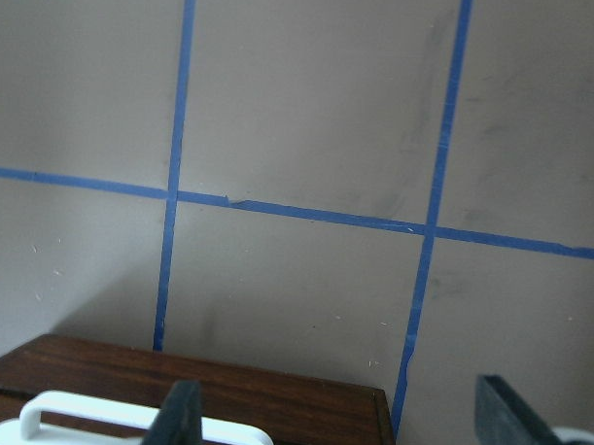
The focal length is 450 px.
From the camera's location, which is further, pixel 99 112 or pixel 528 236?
pixel 99 112

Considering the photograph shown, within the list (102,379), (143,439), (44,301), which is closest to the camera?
(143,439)

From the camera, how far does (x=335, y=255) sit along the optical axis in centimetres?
42.1

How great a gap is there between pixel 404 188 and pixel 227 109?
0.178m

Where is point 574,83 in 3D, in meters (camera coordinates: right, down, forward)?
(0.237, -0.119, 0.378)

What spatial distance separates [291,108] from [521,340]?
301mm

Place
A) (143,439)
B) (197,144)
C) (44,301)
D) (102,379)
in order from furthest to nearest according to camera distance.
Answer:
1. (44,301)
2. (197,144)
3. (102,379)
4. (143,439)

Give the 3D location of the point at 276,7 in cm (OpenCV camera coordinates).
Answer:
(-1.8, -19.1, 39.7)

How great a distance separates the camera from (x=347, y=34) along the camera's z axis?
0.393 metres

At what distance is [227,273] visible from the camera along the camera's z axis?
1.430 feet

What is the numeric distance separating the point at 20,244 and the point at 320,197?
305mm

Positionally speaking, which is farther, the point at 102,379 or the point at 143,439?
the point at 102,379

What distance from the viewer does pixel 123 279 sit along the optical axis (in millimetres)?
449

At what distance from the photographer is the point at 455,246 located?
1.334 ft

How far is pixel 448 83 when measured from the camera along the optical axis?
1.276ft

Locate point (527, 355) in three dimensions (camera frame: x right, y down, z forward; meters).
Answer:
(0.213, 0.123, 0.412)

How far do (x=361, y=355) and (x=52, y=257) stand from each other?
12.64 inches

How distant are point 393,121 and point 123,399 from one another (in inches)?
12.67

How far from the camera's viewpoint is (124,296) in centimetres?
45.1

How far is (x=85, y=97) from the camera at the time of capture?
1.402 feet

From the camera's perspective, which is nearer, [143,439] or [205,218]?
[143,439]

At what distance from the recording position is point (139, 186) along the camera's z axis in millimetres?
434

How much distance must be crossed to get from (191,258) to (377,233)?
181 millimetres
